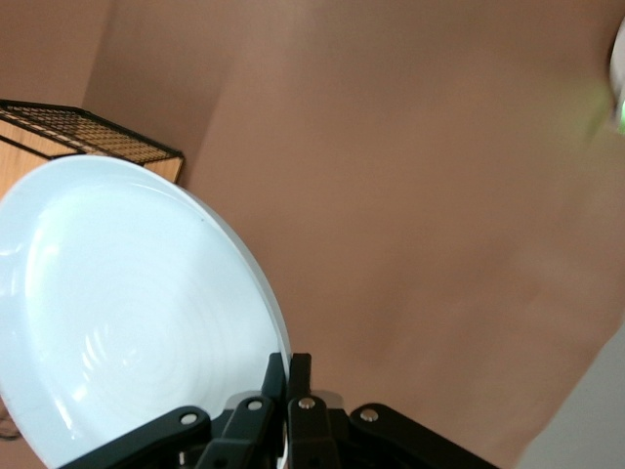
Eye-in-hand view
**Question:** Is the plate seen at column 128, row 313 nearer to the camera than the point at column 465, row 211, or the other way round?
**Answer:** plate seen at column 128, row 313

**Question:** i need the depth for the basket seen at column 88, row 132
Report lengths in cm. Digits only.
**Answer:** 47.7

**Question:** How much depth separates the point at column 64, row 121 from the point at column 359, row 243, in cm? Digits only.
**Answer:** 12.3

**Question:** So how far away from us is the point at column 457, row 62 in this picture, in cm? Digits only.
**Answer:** 51.6

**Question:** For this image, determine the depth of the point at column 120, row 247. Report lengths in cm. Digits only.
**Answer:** 18.2

